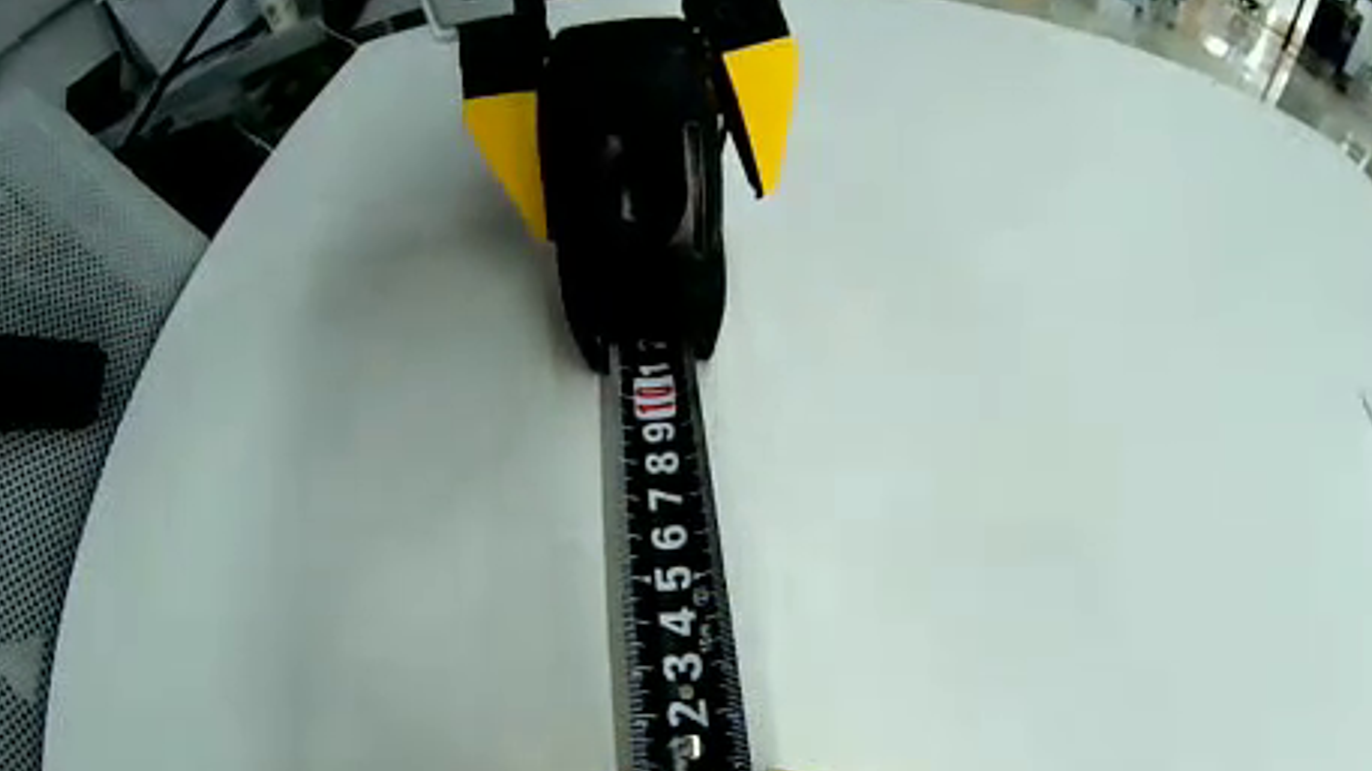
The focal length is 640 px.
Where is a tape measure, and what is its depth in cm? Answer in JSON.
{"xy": [679, 646], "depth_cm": 13.0}
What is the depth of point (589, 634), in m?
0.144
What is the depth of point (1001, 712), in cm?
13.2
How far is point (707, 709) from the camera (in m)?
0.122
